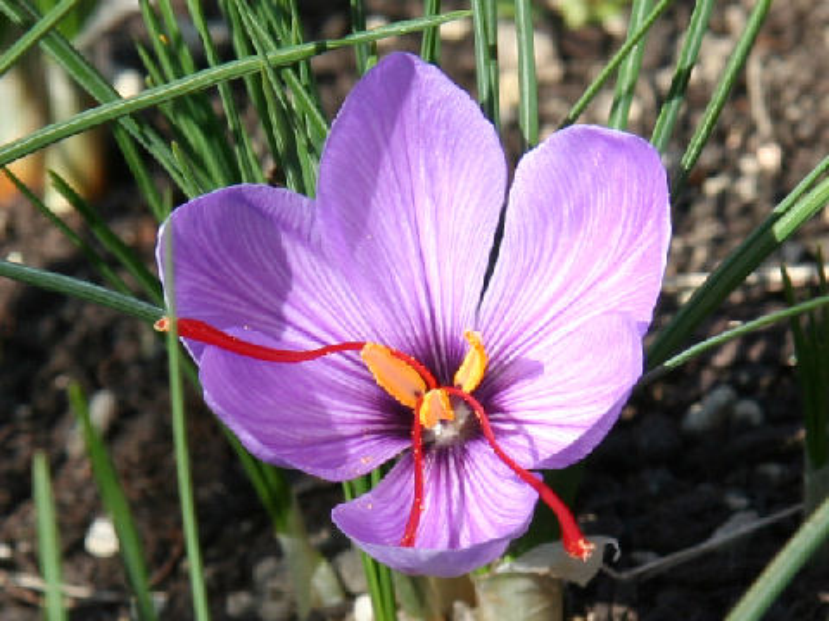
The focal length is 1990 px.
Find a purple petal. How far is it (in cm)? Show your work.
Position in the image: (411, 202)
Edges: (398, 54), (436, 371)
Size in pixels = sqrt((436 - 398)^2 + (371 - 54)^2) = 319 px
Real size ≈ 3.5 cm
Depth = focal length * real size / size in pixels = 1990 * 3.5 / 319 = 21.8 cm
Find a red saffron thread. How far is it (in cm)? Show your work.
Position in the image: (247, 347)
Edges: (154, 326), (358, 351)
Size in pixels = sqrt((358 - 154)^2 + (351 - 326)^2) = 206 px
Real size ≈ 2.1 cm
Depth = focal length * real size / size in pixels = 1990 * 2.1 / 206 = 20.3 cm
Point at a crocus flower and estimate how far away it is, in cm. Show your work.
Position in the image: (429, 313)
Edges: (206, 385), (667, 240)
Size in pixels = sqrt((667 - 206)^2 + (385 - 240)^2) = 483 px
Real size ≈ 5.2 cm
Depth = focal length * real size / size in pixels = 1990 * 5.2 / 483 = 21.4 cm
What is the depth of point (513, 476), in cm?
20.9
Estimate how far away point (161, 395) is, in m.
0.330
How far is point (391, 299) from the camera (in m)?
0.223
